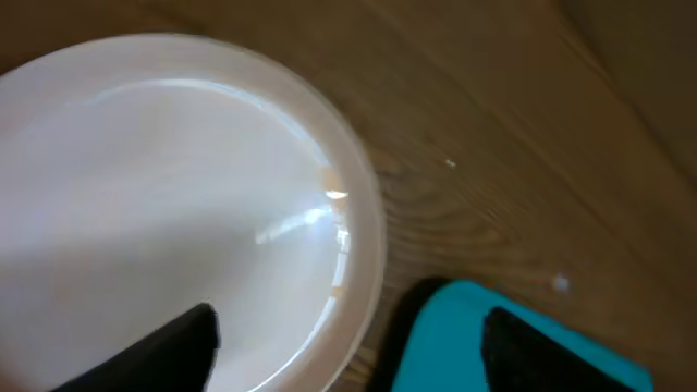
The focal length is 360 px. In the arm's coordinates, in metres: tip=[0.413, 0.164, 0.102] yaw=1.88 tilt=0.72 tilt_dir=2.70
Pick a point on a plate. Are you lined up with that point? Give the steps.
Plate: pixel (190, 195)
Where the gripper would land, going straight down: (246, 267)
Error right in the picture ≈ -0.028 m
Error up in the picture ≈ 0.036 m
Picture right, in the arm's axes = (cos(yaw), sin(yaw)) = (cos(1.88), sin(1.88)) = (-0.304, 0.953)
Picture up, in the arm's axes = (-sin(yaw), cos(yaw)) = (-0.953, -0.304)
Move = error right × picture right + error up × picture up = -0.028 × (-0.304, 0.953) + 0.036 × (-0.953, -0.304) = (-0.026, -0.038) m
New position = tip + move = (0.413, 0.164) + (-0.026, -0.038) = (0.387, 0.126) m
Distance to move = √((-0.026)² + (-0.038)²) = 0.046 m
Lined up (within 0.02 m)? 0.046 ≥ 0.02, so no
